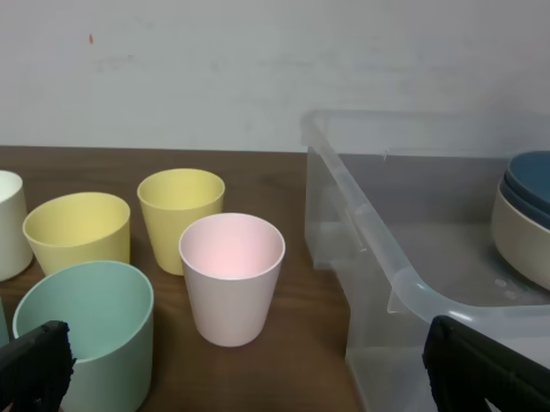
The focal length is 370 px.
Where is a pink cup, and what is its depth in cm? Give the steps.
Location: (232, 242)
Edge pixels: (225, 213), (250, 340)
Apparent span = √((250 − 225)² + (340 − 213)²) = 129 px
Physical span ≈ 9.9 cm
Depth = focal length × physical span / apparent span = 370 × 9.9 / 129 = 28.4 cm
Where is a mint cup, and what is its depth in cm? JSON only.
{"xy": [96, 296], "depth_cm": 25.3}
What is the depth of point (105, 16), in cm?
49.7
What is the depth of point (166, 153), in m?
0.585
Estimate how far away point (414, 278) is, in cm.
16.4
